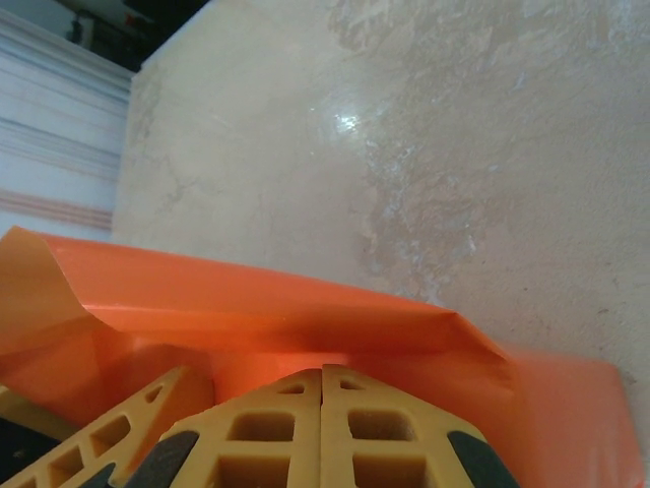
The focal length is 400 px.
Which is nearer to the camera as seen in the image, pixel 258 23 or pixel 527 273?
pixel 527 273

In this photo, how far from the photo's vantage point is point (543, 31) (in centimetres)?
22.9

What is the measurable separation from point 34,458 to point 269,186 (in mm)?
268

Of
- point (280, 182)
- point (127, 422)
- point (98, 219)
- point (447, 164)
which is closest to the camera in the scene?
point (127, 422)

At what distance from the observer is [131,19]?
250.7cm

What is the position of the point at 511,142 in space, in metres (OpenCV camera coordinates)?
(0.109, -0.057, 0.230)

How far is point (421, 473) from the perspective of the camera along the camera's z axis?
6.0cm

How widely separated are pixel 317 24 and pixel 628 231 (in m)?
0.307

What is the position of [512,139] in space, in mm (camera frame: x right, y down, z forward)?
(110, -59, 231)

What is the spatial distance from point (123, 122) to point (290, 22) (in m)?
0.427

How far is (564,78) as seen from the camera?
217mm

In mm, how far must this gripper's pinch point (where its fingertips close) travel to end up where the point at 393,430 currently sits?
24

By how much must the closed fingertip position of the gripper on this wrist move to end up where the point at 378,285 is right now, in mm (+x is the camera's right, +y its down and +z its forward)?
(37, -4, 181)

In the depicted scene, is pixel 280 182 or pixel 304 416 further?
pixel 280 182

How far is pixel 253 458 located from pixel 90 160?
717 mm

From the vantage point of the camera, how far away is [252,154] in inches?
15.84

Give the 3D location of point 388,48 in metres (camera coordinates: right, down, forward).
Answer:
(0.051, -0.148, 0.306)

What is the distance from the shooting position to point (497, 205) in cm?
23.0

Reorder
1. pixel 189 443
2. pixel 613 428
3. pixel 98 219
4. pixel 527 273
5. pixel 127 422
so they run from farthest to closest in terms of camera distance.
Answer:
pixel 98 219 → pixel 527 273 → pixel 613 428 → pixel 127 422 → pixel 189 443

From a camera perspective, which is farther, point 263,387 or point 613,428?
point 613,428

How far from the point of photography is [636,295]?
0.180 meters

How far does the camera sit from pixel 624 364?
7.05 inches

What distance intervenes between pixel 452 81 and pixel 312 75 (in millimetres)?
143

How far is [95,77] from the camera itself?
0.658 m

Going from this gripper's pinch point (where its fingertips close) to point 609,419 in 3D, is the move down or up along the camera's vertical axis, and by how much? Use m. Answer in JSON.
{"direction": "down", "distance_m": 0.043}

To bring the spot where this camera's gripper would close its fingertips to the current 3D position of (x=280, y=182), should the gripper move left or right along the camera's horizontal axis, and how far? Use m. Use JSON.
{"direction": "left", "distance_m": 0.039}
